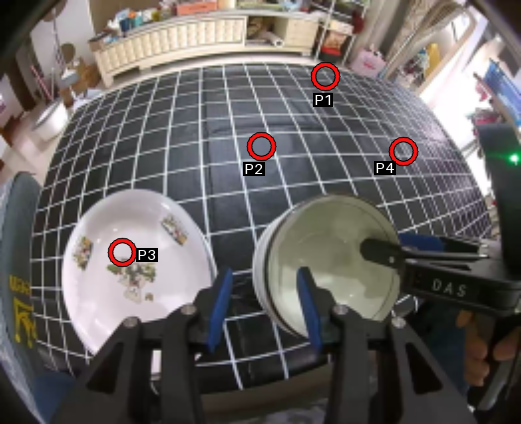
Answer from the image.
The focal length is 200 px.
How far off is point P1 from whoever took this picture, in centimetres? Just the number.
38.3
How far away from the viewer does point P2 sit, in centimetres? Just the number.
26.5
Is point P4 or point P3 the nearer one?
point P3
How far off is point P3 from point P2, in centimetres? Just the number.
22.0
